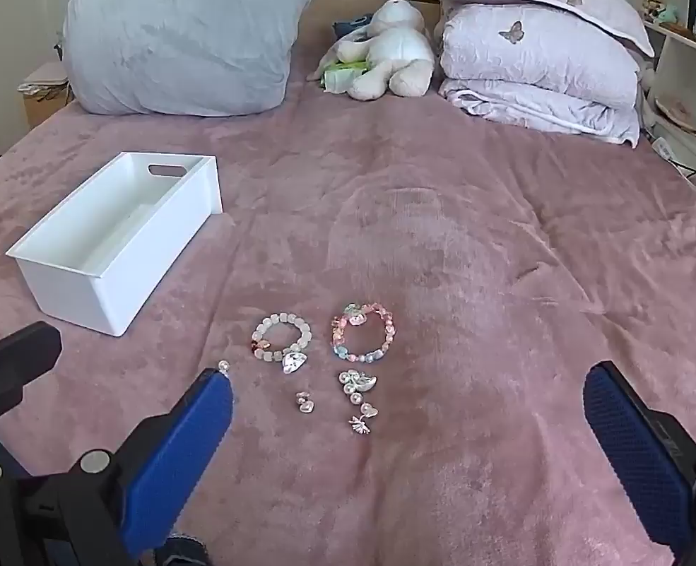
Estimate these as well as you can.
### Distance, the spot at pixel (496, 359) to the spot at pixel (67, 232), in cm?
Straight line: 58.1 cm.

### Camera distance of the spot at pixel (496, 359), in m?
About 0.426 m.

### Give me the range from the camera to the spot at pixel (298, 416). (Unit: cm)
I'd say 39.6 cm.

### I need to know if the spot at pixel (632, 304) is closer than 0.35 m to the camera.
No.

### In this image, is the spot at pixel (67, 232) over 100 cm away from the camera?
No.

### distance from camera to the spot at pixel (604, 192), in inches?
The spot at pixel (604, 192) sits about 31.3 in away.

